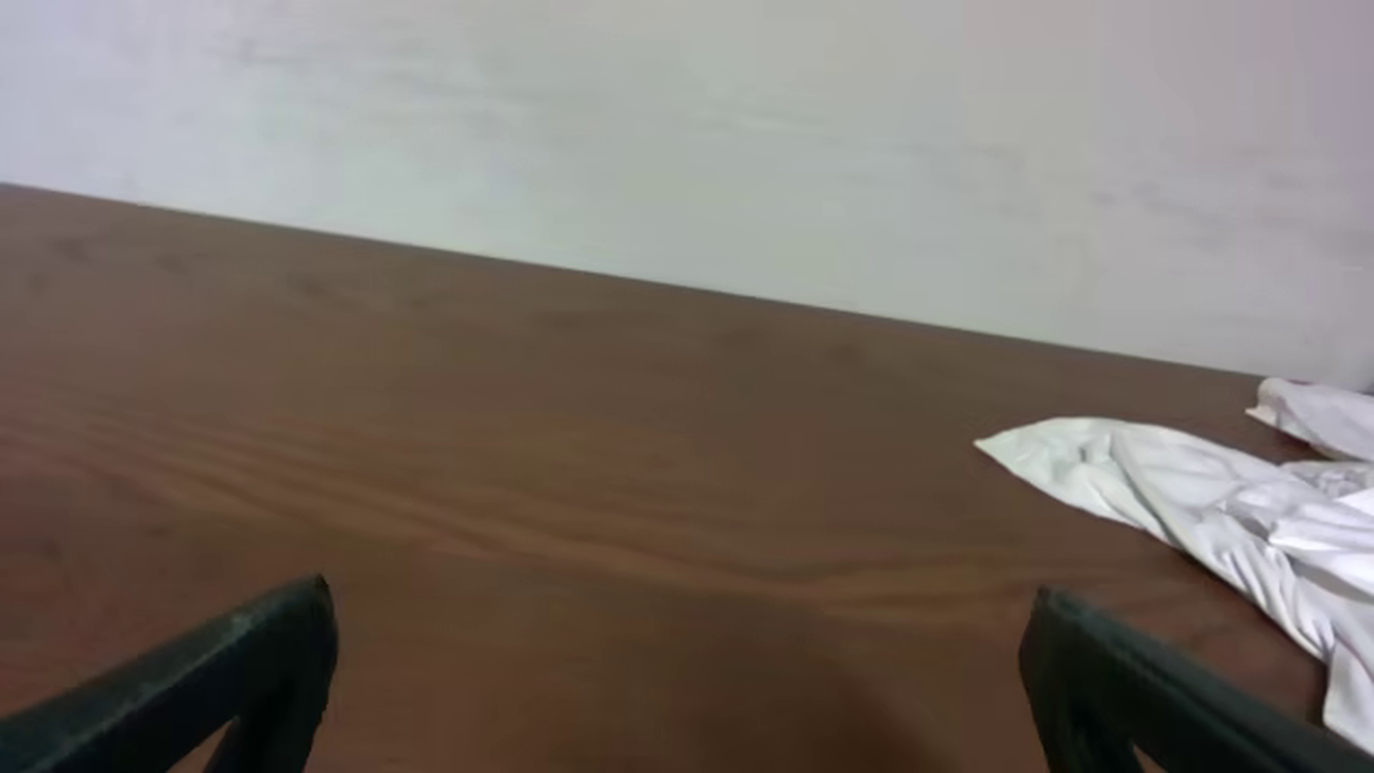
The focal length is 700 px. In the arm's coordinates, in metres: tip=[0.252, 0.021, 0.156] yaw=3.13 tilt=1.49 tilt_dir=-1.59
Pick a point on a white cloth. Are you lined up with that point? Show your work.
White cloth: pixel (1272, 522)
Where the gripper would land if lowered vertically: below the picture
Error right in the picture ≈ 0.329 m
Error up in the picture ≈ 0.226 m
Picture right, in the arm's axes = (cos(yaw), sin(yaw)) = (cos(3.13), sin(3.13)) = (-1.000, 0.012)
Picture up, in the arm's axes = (-sin(yaw), cos(yaw)) = (-0.012, -1.000)
Move = error right × picture right + error up × picture up = 0.329 × (-1.000, 0.012) + 0.226 × (-0.012, -1.000) = (-0.332, -0.222) m
New position = tip + move = (0.252, 0.021) + (-0.332, -0.222) = (-0.080, -0.201) m
Distance to move = √((-0.332)² + (-0.222)²) = 0.399 m
Lined up (within 0.02 m)? 0.399 ≥ 0.02, so no
